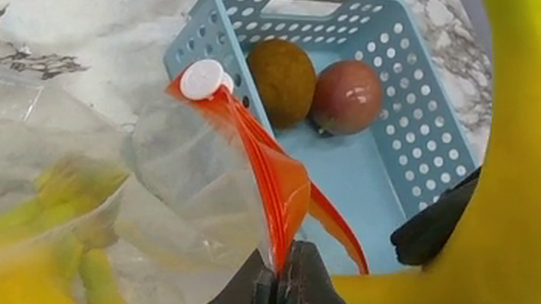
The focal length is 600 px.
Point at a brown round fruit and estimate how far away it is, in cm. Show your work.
Location: (280, 80)
Endpoints: (270, 38), (301, 120)
Size in pixels = √((301 − 270)² + (120 − 38)²) = 88 px
Physical size ≈ 6.5 cm
Distance = focal length × physical size / size in pixels = 600 × 6.5 / 88 = 44.3 cm
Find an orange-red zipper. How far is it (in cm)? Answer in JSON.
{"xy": [274, 174], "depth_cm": 14.0}
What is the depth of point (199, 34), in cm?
38.9
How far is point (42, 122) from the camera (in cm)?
34.6
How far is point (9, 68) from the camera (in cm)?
35.1
